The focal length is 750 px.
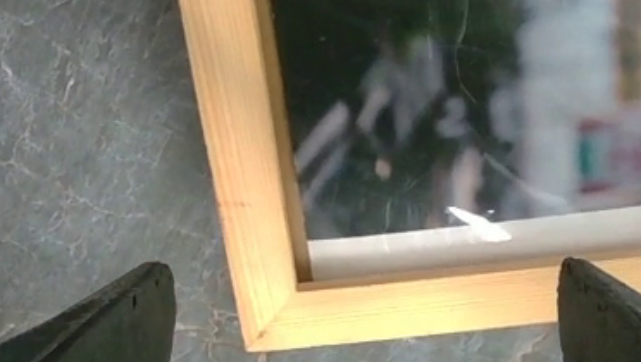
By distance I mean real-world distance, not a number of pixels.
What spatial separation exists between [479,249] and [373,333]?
4.5 centimetres

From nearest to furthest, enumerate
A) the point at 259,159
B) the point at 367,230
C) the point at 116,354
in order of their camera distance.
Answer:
the point at 116,354, the point at 259,159, the point at 367,230

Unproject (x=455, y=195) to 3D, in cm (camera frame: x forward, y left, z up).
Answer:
(24.4, -4.5, -0.5)

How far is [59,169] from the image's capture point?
0.25 meters

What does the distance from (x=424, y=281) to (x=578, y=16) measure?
96 millimetres

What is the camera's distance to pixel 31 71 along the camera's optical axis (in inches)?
9.42

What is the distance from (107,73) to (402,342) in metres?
0.13

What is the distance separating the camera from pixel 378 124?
0.23 metres

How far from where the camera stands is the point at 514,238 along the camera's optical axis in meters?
0.25

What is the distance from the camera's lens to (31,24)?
23.4 centimetres

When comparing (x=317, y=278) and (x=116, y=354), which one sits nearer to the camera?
(x=116, y=354)

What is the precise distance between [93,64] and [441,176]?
4.54 inches

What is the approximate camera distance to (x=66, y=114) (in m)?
0.24

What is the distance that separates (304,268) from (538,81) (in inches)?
3.77

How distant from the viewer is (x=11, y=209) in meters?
0.26

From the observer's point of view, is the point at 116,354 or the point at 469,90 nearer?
the point at 116,354

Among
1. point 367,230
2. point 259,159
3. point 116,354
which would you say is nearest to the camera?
point 116,354

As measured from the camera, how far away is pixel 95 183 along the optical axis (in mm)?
250

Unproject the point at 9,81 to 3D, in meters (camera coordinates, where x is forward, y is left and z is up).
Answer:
(0.241, 0.097, 0.031)

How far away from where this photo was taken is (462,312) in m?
0.24

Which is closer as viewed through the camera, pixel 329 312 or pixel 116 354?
pixel 116 354

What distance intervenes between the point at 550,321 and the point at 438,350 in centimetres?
4.1

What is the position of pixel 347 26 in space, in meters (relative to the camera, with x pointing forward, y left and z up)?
(0.225, -0.008, 0.046)
